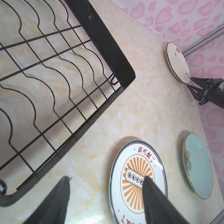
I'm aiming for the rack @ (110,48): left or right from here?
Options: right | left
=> right
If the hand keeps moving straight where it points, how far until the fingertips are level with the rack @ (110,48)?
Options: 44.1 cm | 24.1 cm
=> 24.1 cm
